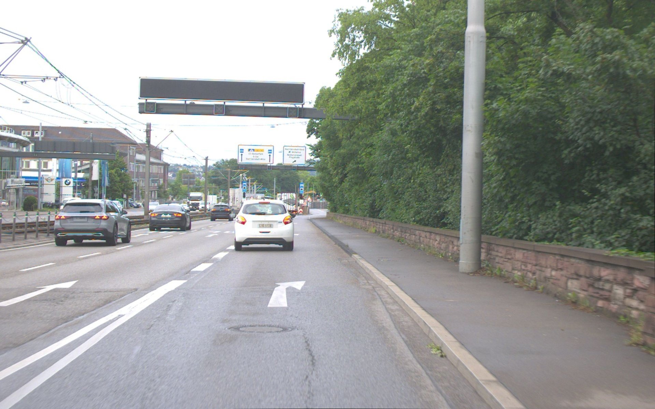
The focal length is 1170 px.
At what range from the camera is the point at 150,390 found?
8.74 metres

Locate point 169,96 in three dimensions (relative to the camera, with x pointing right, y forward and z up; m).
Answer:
(-7.14, 53.50, 4.71)

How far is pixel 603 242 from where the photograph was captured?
53.0 feet

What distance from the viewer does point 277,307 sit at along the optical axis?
14556mm

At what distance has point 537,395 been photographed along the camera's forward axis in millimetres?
8184

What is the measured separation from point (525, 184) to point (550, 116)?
211 centimetres

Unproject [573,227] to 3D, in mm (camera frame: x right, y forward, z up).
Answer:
(4013, 18918, -436)

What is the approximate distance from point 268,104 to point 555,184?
3485 centimetres

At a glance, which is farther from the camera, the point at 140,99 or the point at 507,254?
the point at 140,99

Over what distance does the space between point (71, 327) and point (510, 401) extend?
5.85m

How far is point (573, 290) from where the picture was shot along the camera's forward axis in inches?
599

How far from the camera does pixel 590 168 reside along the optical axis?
65.2 ft

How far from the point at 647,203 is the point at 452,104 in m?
8.44

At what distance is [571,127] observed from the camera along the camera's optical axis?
769 inches

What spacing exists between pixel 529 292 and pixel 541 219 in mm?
4196

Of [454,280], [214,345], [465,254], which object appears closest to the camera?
[214,345]

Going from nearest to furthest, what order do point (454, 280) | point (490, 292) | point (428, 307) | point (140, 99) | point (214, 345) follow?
point (214, 345), point (428, 307), point (490, 292), point (454, 280), point (140, 99)

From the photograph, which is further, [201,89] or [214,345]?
[201,89]

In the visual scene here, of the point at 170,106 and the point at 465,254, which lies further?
the point at 170,106

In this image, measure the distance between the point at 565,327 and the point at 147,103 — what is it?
143ft

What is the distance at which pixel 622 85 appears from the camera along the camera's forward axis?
17.0 metres

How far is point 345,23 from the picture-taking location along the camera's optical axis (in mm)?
42585

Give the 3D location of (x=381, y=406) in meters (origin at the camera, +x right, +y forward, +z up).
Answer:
(0.40, 8.22, -1.44)
